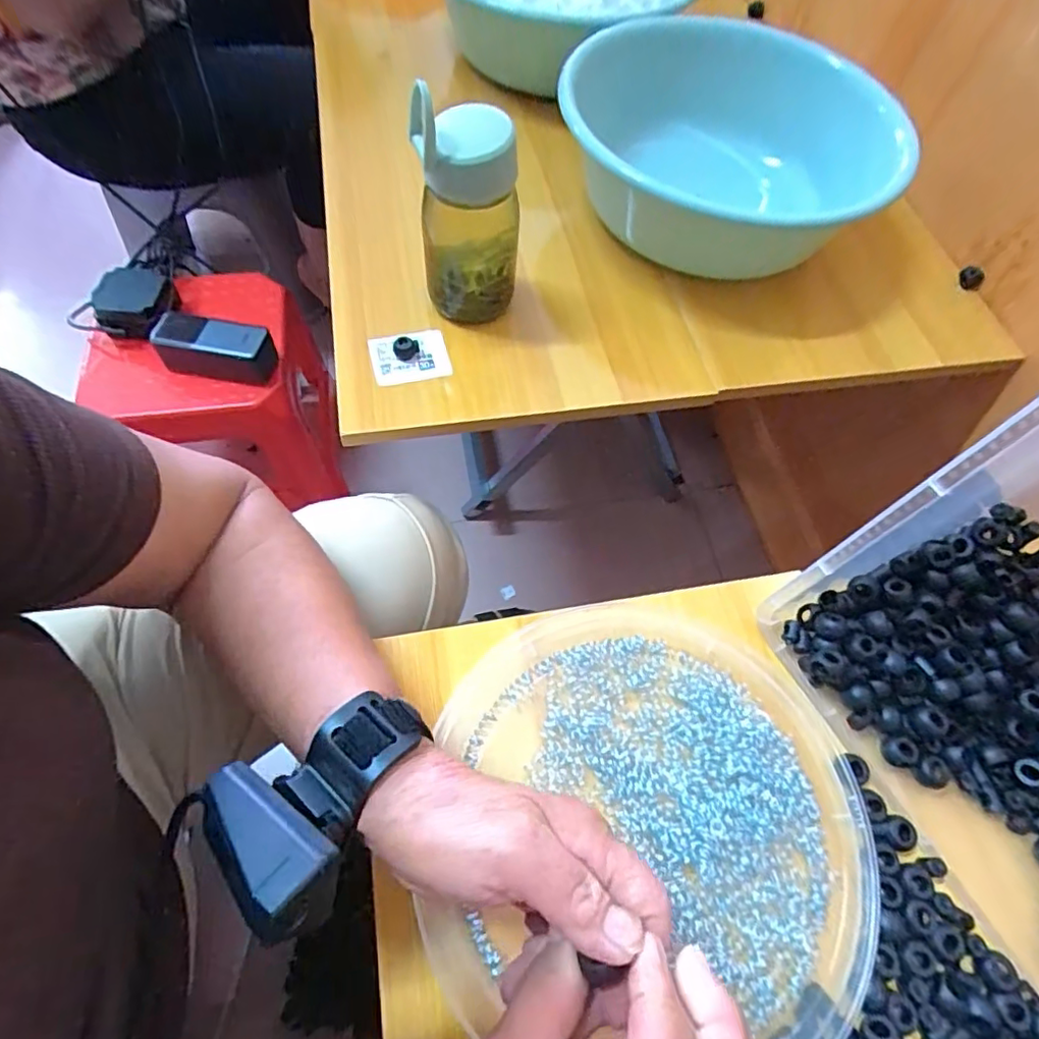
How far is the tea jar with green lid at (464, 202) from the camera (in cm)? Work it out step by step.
Endpoints: (462, 103), (468, 325)
Actual size ≈ 16.3 cm
Size in pixels = √((468 - 462)² + (325 - 103)²) = 222 px
Focal length ≈ 590 px
Depth = focal length × actual size / size in pixels = 590 × 16.3 / 222 = 43.3 cm
